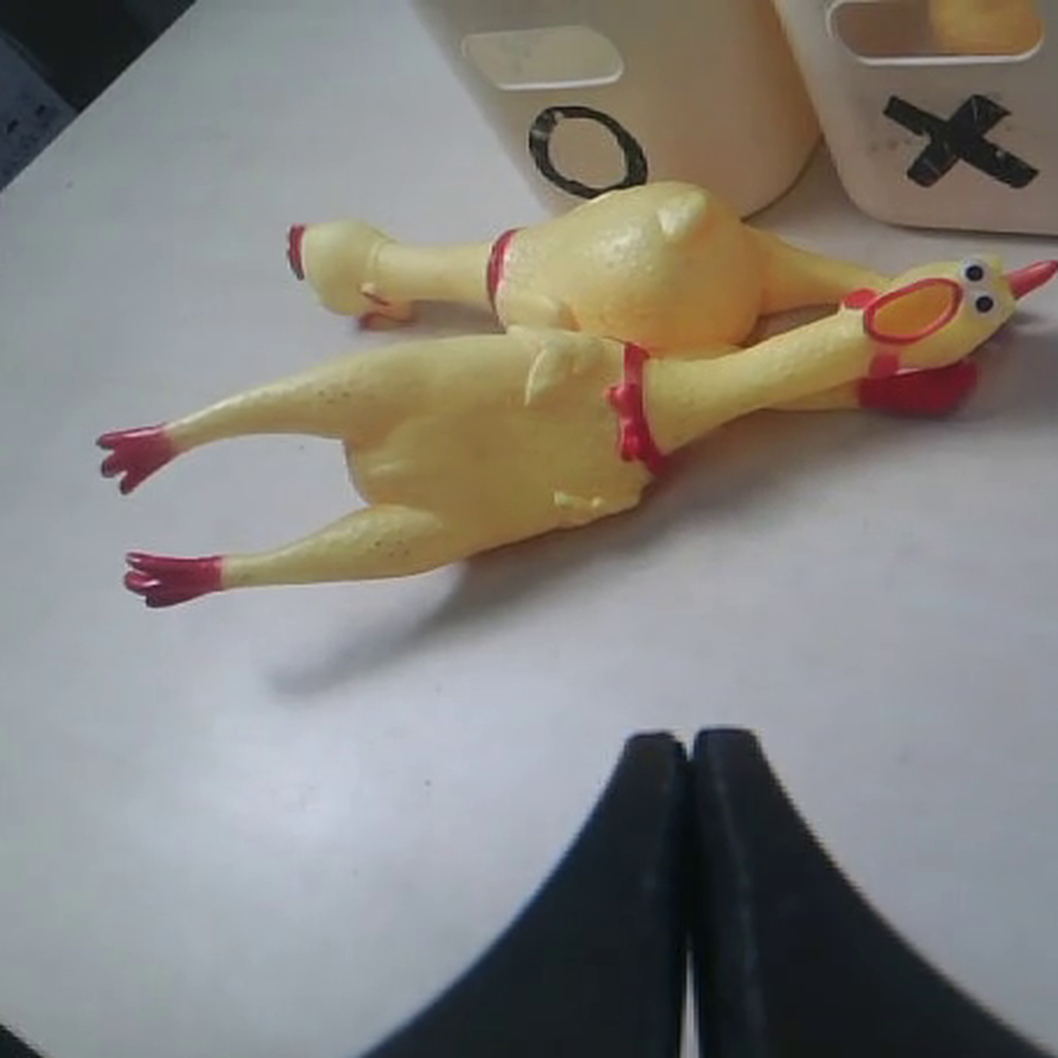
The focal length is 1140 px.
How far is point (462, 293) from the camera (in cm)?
55.3
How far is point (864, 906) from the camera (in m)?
0.08
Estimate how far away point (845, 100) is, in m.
0.46
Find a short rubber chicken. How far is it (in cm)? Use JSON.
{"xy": [486, 441], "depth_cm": 44.1}
